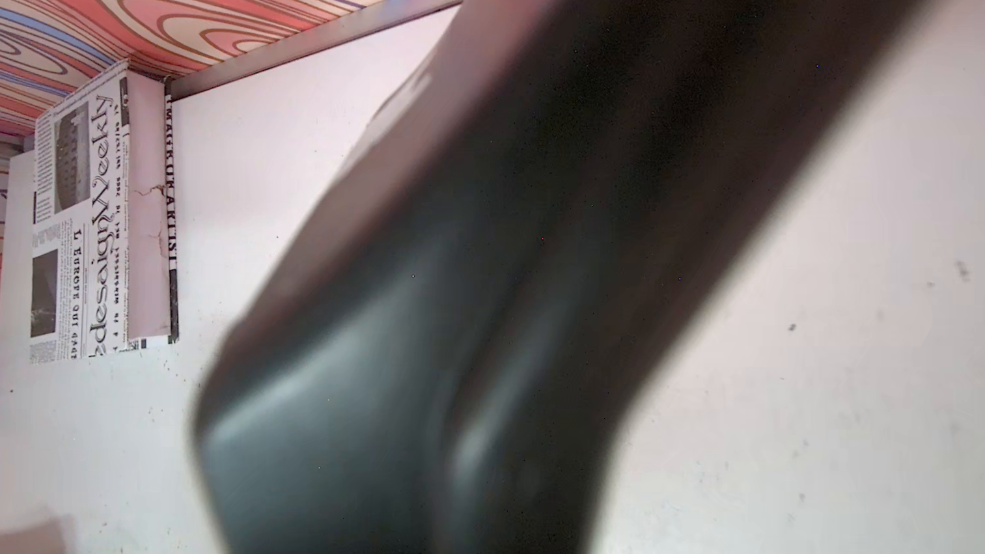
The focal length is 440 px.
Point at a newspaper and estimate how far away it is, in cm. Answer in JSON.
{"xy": [85, 127], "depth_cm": 43.9}
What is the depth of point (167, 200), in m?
0.43
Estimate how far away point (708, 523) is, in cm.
21.7
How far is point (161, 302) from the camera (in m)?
0.41
